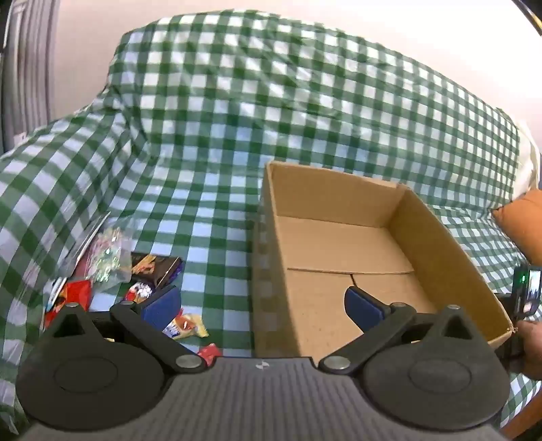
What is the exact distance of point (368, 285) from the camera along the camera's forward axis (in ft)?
1.179

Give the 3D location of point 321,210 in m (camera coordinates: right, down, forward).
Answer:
(0.105, -0.032, 0.462)

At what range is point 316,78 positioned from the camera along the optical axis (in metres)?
0.526

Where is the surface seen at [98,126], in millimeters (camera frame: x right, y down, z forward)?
(-337, -206, 399)

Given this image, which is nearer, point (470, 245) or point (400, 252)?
point (400, 252)

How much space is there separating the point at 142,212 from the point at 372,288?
431 millimetres

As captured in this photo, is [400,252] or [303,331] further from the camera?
[400,252]

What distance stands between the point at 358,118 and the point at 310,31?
0.856ft

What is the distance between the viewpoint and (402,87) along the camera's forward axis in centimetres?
54.3

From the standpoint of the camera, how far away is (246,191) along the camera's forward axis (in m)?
0.563

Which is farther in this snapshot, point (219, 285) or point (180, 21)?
point (180, 21)

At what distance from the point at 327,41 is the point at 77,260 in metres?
0.699

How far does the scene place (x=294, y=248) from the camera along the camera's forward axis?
0.402m

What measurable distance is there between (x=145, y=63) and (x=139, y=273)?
50.0cm

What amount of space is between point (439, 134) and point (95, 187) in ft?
2.911

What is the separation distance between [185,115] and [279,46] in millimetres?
280

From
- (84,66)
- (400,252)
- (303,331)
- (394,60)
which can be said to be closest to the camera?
(303,331)

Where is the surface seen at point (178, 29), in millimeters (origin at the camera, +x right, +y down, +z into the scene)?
(-211, -482, 448)

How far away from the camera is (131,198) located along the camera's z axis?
47.7 centimetres

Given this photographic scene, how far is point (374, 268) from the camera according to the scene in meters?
0.390

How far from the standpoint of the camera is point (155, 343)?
2.60 inches

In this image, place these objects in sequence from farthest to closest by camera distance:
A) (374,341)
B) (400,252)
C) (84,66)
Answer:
(84,66)
(400,252)
(374,341)

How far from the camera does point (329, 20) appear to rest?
551 mm
